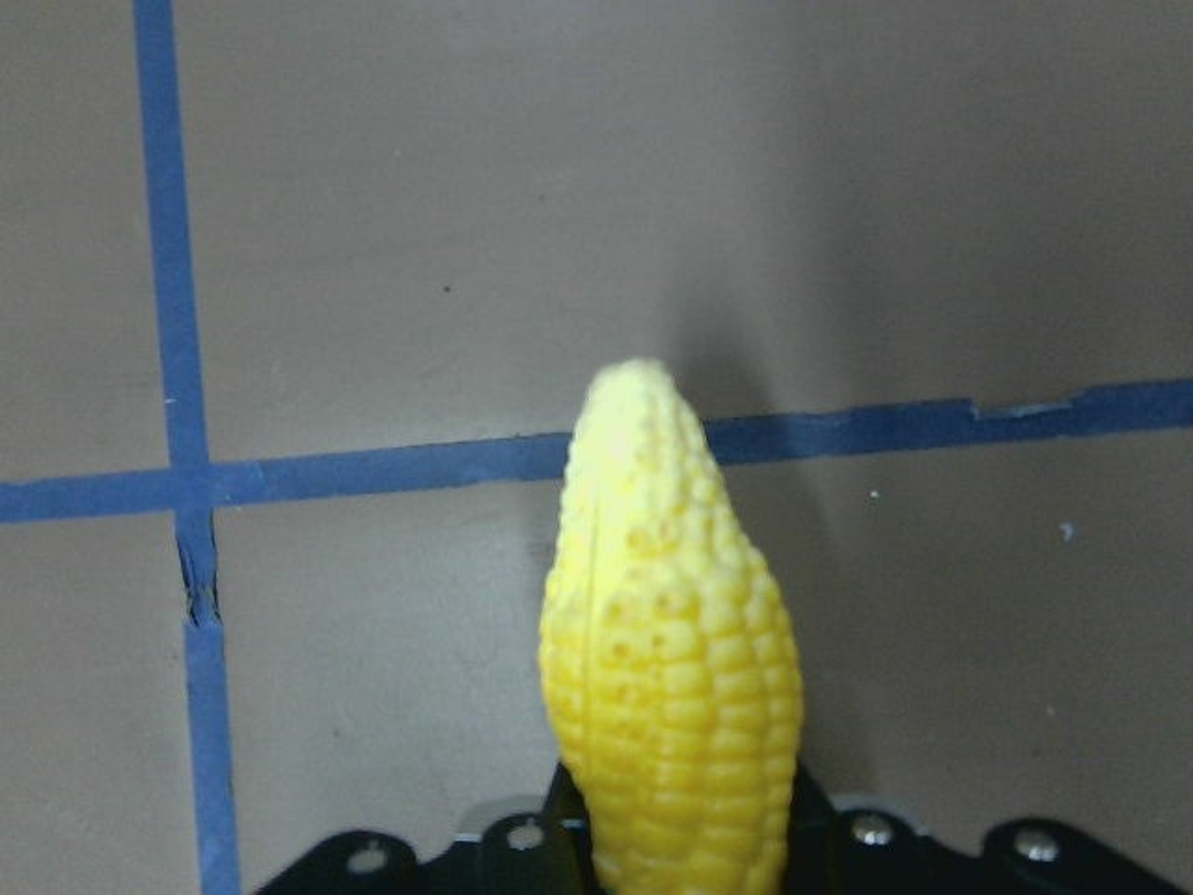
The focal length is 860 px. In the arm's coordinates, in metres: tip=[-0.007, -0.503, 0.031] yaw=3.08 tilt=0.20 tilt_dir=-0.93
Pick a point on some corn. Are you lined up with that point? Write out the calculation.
Corn: pixel (673, 690)
Spot straight below the gripper: (668, 760)
Gap right in the image: about 0.003 m
Gap up in the image: about 0.020 m
Image right, in the arm's axes = (cos(yaw), sin(yaw)) = (cos(3.08), sin(3.08)) = (-0.998, 0.062)
Image up, in the arm's axes = (-sin(yaw), cos(yaw)) = (-0.062, -0.998)
Move = gap right * image right + gap up * image up = 0.003 * (-0.998, 0.062) + 0.020 * (-0.062, -0.998) = (-0.004, -0.020) m
New position = tip + move = (-0.007, -0.503) + (-0.004, -0.020) = (-0.011, -0.523) m
Distance to move = sqrt((-0.004)^2 + (-0.020)^2) = 0.02040 m
Lined up (within 0.02 m)? 0.02040 >= 0.02, so no
